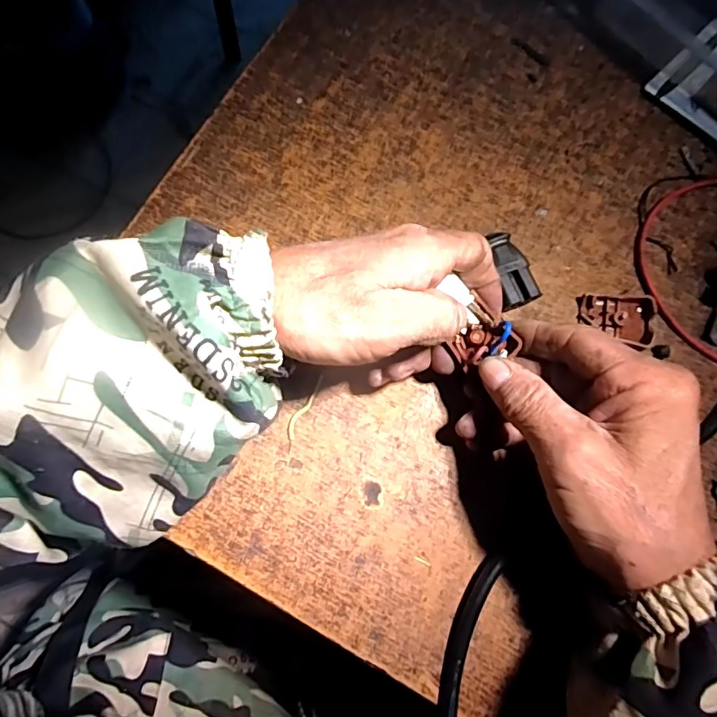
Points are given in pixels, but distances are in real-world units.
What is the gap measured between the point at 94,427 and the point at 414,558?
173mm

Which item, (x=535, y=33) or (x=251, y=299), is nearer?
(x=251, y=299)

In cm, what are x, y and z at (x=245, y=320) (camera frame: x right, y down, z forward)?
(-4.7, -1.6, 20.5)

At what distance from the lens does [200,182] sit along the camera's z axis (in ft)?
1.023

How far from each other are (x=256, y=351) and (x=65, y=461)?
98 mm

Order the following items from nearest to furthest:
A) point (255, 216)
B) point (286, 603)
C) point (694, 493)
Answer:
point (694, 493), point (286, 603), point (255, 216)

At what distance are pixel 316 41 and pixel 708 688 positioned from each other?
403mm

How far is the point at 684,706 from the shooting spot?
6.95 inches

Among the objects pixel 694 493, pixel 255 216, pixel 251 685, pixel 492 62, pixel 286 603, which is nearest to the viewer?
pixel 694 493

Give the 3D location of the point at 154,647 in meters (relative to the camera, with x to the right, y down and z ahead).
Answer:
(-0.182, 0.257, 0.440)

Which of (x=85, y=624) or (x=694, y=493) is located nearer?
(x=694, y=493)

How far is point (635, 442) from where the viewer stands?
20.5 cm

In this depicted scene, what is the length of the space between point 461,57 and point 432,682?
1.268 feet

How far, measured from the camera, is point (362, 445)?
11.07 inches

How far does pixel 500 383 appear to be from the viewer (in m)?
0.243

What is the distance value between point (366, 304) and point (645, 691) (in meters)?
0.177

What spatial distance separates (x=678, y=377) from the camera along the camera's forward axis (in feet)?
0.687

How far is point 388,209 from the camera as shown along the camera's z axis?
31.5cm

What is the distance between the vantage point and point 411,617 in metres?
0.262

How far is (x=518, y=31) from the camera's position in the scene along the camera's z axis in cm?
35.1

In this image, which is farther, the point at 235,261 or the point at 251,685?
the point at 251,685

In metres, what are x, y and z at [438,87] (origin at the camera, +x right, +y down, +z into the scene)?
(0.055, -0.185, 0.337)
